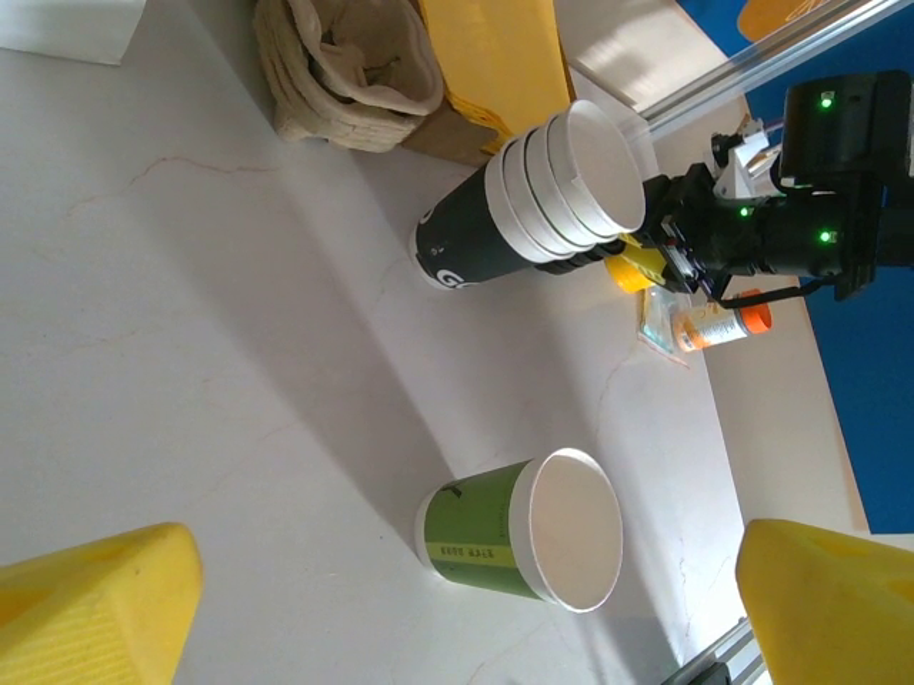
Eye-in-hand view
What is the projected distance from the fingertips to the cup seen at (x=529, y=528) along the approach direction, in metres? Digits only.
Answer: 0.147
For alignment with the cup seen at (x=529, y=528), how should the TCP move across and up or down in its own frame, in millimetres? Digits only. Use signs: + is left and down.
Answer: (-34, 137)
